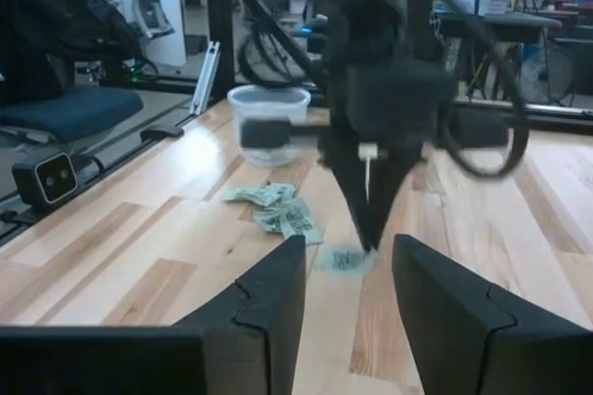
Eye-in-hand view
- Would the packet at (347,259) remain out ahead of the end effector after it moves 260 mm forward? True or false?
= false
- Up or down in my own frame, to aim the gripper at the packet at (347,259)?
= down
